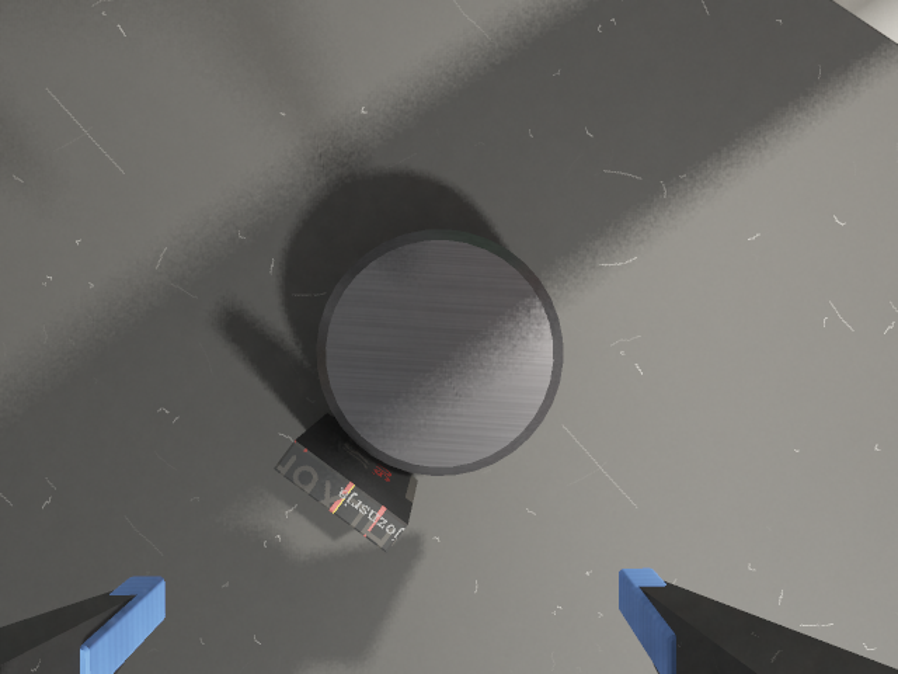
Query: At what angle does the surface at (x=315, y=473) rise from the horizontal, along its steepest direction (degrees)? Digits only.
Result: 0
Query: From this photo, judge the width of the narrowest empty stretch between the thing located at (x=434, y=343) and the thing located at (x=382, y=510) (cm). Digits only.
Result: 0.4
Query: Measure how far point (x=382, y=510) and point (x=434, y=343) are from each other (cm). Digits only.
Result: 5.7
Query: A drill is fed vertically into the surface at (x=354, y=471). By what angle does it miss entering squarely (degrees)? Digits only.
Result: 90
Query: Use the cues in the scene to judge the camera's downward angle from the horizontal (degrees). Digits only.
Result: 87
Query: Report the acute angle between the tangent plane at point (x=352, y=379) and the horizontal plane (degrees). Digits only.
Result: 0
